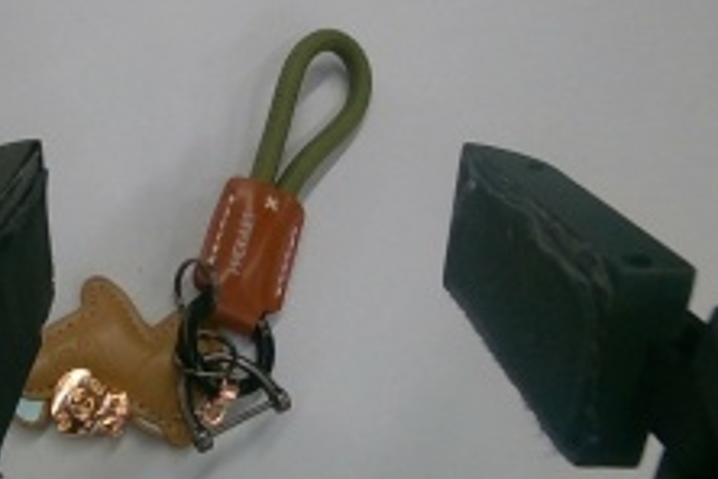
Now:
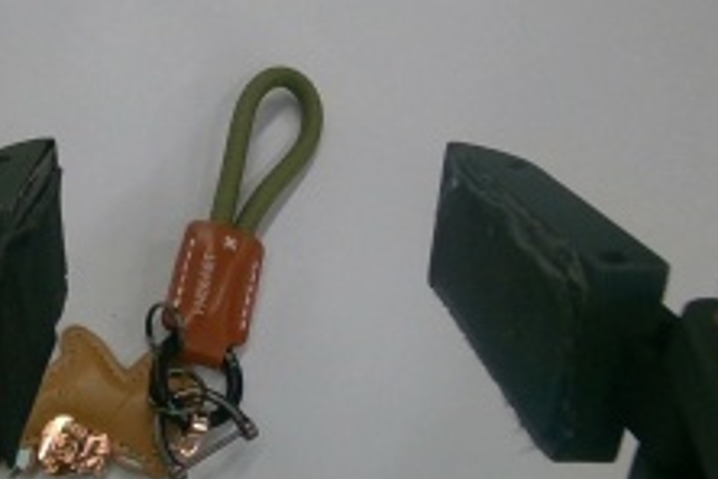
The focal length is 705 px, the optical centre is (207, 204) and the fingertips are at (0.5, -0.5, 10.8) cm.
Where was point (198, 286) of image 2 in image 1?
[235, 245]
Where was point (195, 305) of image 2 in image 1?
[231, 264]
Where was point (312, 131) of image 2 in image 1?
[360, 97]
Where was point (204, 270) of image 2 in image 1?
[243, 229]
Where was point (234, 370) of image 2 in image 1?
[266, 338]
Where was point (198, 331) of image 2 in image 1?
[232, 293]
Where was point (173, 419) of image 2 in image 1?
[200, 382]
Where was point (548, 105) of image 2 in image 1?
[600, 98]
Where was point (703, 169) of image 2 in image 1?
out of view
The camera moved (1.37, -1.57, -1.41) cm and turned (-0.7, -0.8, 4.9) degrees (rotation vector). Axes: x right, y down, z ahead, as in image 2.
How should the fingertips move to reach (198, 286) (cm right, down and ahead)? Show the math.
Match in image 1: (235, 245)
Lens distortion: small
With the camera's turn undone = (235, 245) rotated by (0.7, 0.8, -4.9) degrees = (248, 233)
Shift in y = 233 - 286 = -53 px
Pixels from centre = 233 - 204 = 29 px
Depth = (focal length * move down - pixels from centre * move ahead) / shift = (705 * (-1.57) - 29 * (-1.41)) / (-53) = (-1106.85 - (-40.89)) / (-53) = -1065.96 / (-53) = 20.1 cm
Right of the camera = (x - centre x) * depth / focal length = (198 - 207) * 20.1 / 705 = -0.3 cm
Down from the camera = (y - centre y) * depth / focal length = (286 - 204) * 20.1 / 705 = 2.3 cm
Offset = (right, down, depth) - fingertips = (-0.3, 2.3, 20.1) - (0.5, -0.5, 10.8) = (-0.8, 2.8, 9.3) cm
Between the fingers? no
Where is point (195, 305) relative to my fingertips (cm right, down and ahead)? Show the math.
Match in image 1: (231, 264)
Lens distortion: small
With the camera's turn undone = (231, 264) rotated by (0.7, 0.8, -4.9) degrees = (245, 253)
Shift in y = 253 - 305 = -52 px
Pixels from centre = 253 - 204 = 49 px
Depth = (focal length * move down - pixels from centre * move ahead) / shift = (705 * (-1.57) - 49 * (-1.41)) / (-52) = (-1106.85 - (-69.09)) / (-52) = -1037.76 / (-52) = 20.0 cm
Right of the camera = (x - centre x) * depth / focal length = (195 - 207) * 20.0 / 705 = -0.3 cm
Down from the camera = (y - centre y) * depth / focal length = (305 - 204) * 20.0 / 705 = 2.9 cm
Offset = (right, down, depth) - fingertips = (-0.3, 2.9, 20.0) - (0.5, -0.5, 10.8) = (-0.8, 3.4, 9.2) cm
Between the fingers? no
